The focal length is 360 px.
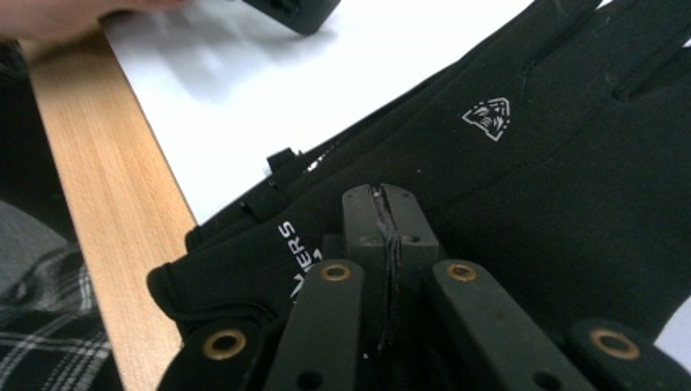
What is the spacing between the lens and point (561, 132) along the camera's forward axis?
13.3 centimetres

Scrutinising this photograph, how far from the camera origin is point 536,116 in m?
0.14

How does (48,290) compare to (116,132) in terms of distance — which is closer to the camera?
(116,132)

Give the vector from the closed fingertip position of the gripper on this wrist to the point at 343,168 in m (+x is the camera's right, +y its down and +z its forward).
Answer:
(-0.010, -0.017, 0.023)

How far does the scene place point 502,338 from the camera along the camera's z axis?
0.05m

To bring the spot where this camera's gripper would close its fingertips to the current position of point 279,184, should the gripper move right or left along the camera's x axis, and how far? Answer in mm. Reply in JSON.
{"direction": "left", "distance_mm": 33}

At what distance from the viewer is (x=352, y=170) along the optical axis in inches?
5.24

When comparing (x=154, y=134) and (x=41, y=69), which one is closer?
(x=154, y=134)

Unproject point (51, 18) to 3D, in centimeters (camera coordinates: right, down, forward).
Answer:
(-13.9, -8.3, 16.6)

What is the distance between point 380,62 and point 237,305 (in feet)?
0.41

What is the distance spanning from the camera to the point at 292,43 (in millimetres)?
178

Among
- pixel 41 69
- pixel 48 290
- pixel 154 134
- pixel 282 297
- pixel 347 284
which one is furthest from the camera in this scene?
pixel 48 290

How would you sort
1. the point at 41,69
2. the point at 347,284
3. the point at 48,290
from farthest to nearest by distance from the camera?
the point at 48,290 → the point at 41,69 → the point at 347,284

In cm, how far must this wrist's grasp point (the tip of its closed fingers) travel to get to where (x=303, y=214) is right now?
2.4

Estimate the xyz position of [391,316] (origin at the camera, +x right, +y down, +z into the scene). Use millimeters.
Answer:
(11, 28, 80)

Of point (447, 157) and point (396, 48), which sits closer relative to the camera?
point (447, 157)

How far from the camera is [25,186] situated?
32.3 cm

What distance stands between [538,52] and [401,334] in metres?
0.14

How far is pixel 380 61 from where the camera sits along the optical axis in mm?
168

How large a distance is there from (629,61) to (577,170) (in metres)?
0.06

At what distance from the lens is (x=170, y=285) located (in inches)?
4.19

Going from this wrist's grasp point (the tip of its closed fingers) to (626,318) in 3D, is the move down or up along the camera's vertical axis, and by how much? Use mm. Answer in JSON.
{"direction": "down", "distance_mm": 27}

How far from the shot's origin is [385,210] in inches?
3.69

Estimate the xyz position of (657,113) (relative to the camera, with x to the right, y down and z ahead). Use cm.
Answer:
(11.8, -3.1, 13.2)

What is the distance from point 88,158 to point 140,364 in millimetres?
104

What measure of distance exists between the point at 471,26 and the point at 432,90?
4.8 centimetres
